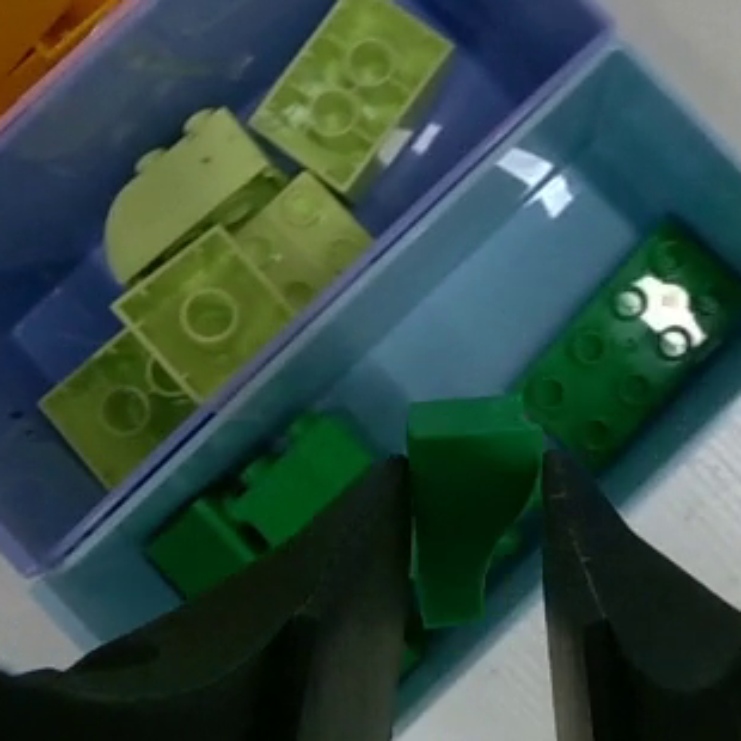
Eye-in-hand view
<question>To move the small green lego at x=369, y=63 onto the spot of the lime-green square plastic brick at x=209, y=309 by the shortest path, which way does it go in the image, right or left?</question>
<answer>Left.</answer>
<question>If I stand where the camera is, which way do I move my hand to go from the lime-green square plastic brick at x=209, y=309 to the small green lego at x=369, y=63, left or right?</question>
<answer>Right.</answer>
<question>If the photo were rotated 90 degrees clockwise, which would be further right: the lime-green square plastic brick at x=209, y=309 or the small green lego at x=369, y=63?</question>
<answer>The small green lego.</answer>
